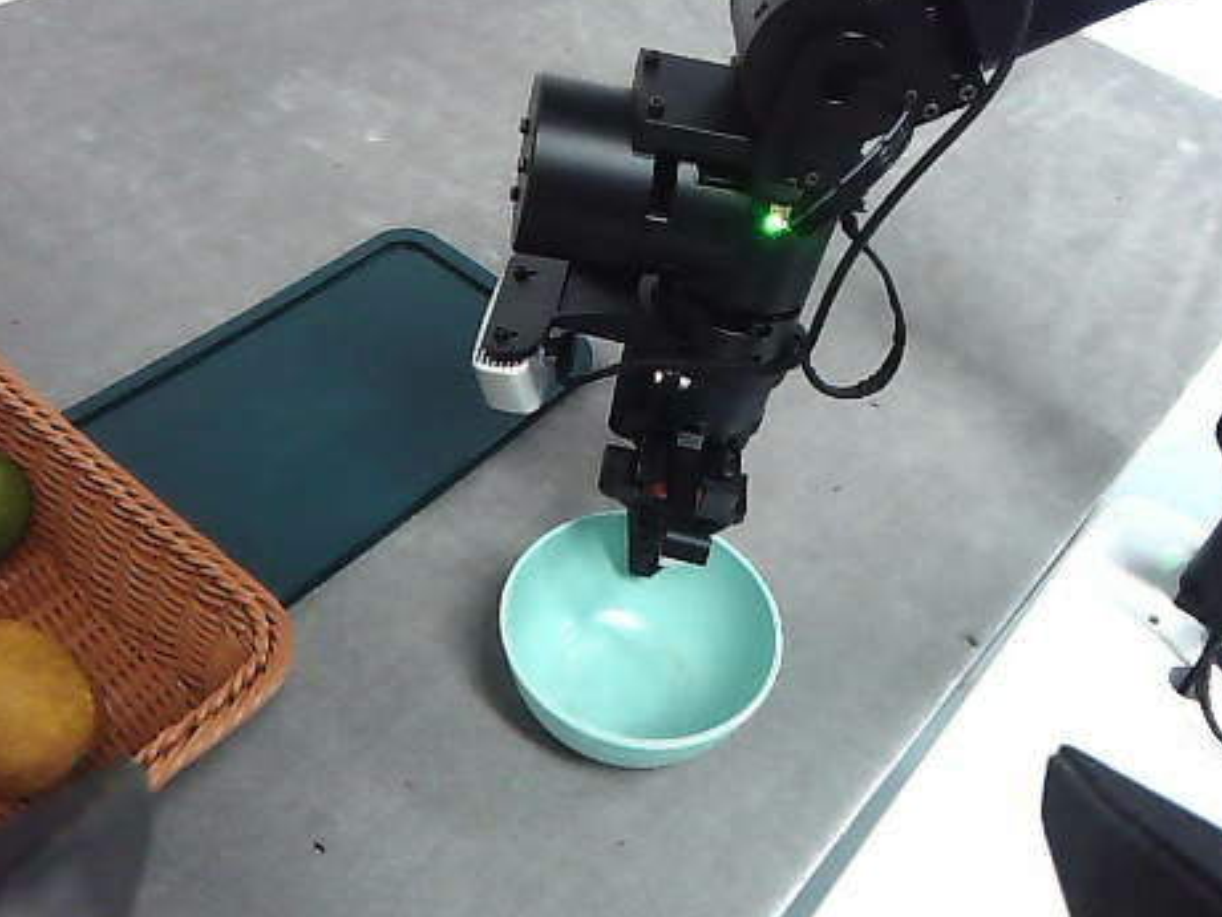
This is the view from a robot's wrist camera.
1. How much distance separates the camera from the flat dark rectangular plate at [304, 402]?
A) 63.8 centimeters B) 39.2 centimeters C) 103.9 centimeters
A) 63.8 centimeters
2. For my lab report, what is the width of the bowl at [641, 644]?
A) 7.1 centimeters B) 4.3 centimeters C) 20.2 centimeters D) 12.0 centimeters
D) 12.0 centimeters
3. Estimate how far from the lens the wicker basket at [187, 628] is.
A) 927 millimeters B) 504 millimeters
B) 504 millimeters
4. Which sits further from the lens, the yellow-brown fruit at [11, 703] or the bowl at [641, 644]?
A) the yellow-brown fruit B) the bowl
B) the bowl
